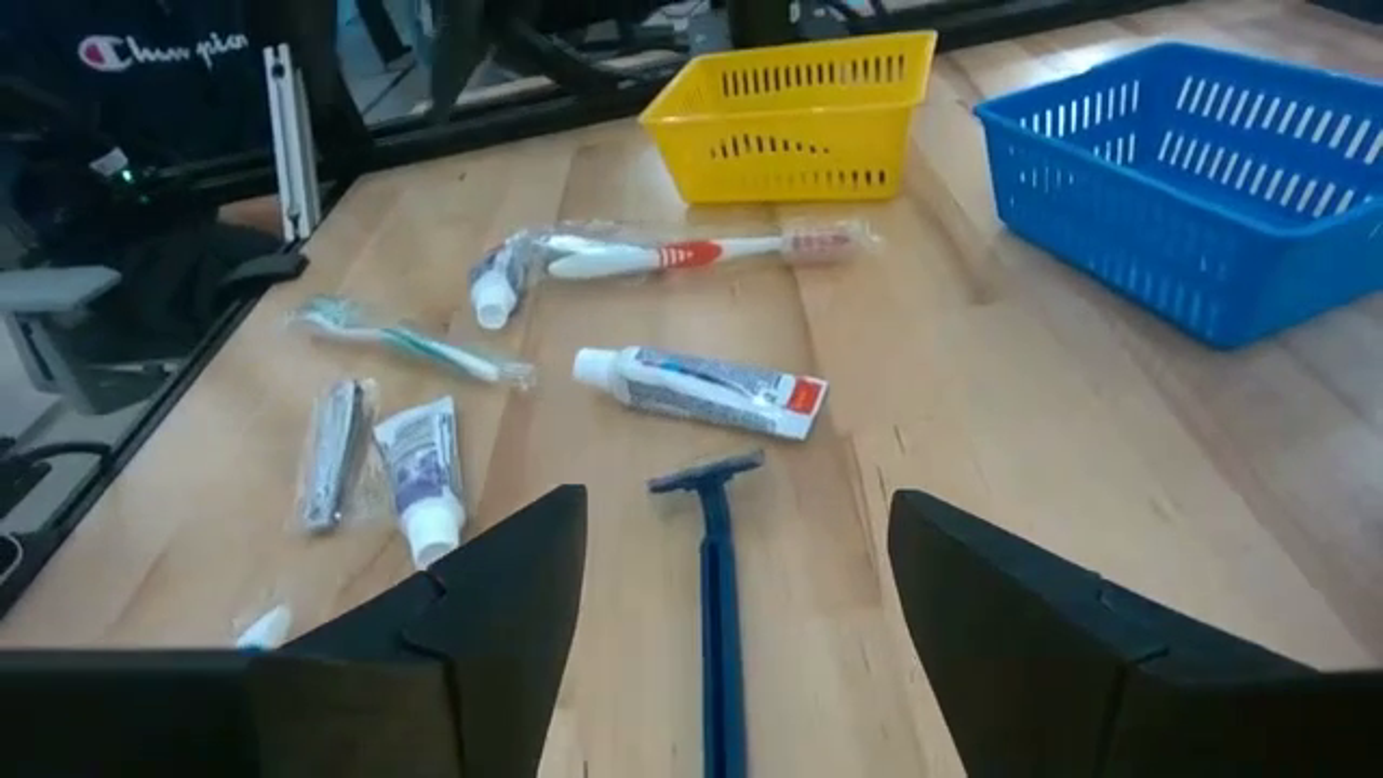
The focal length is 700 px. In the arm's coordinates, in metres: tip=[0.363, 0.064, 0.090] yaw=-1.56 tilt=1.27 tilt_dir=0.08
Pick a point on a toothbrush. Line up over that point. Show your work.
Toothbrush: at (597, 260)
Spot straight below the gripper: below the image
Error right in the image ~ -0.076 m
Error up in the image ~ 0.258 m
Image right, in the arm's axes = (cos(yaw), sin(yaw)) = (cos(-1.56), sin(-1.56)) = (0.011, -1.000)
Image up, in the arm's axes = (-sin(yaw), cos(yaw)) = (1.000, 0.011)
Move = error right * image right + error up * image up = -0.076 * (0.011, -1.000) + 0.258 * (1.000, 0.011) = (0.257, 0.079) m
New position = tip + move = (0.363, 0.064) + (0.257, 0.079) = (0.620, 0.143) m
Distance to move = sqrt(0.257**2 + 0.079**2) = 0.269 m
Lined up before moving (within 0.02 m)? 0.269 >= 0.02, so no
